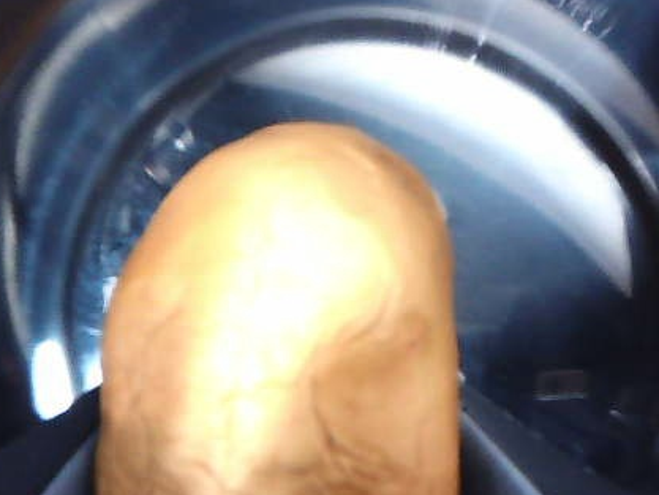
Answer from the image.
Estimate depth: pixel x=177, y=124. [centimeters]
17.6
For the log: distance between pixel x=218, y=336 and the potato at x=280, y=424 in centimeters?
1.3
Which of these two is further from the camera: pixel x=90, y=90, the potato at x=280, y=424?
pixel x=90, y=90
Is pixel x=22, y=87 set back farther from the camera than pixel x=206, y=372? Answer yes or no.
yes
